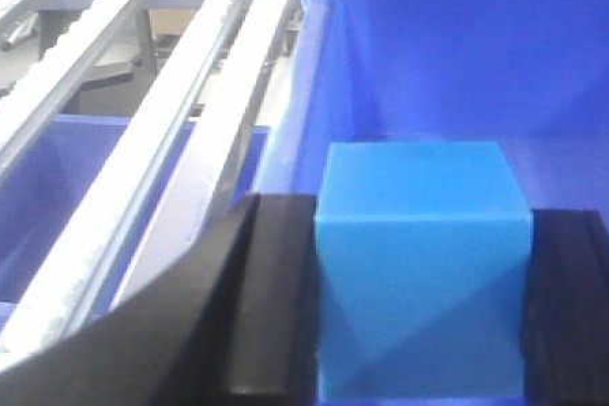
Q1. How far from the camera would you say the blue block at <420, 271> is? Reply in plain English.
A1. The range from the camera to the blue block at <420, 271> is 4.2 inches.

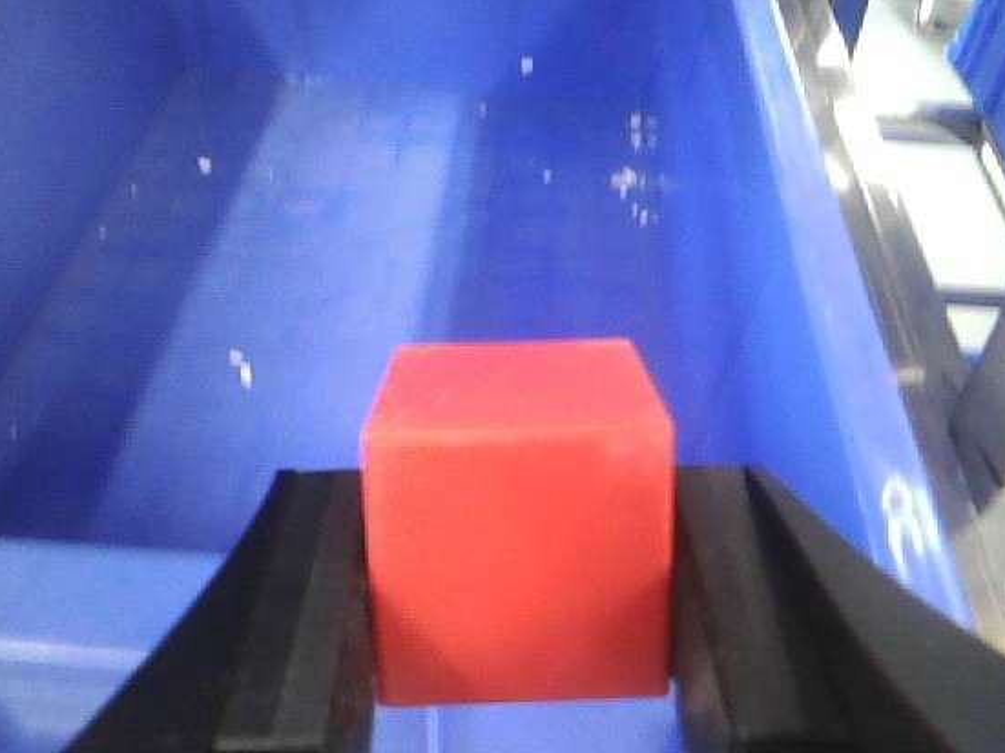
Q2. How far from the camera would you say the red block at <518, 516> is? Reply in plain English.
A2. The range from the camera to the red block at <518, 516> is 3.9 inches.

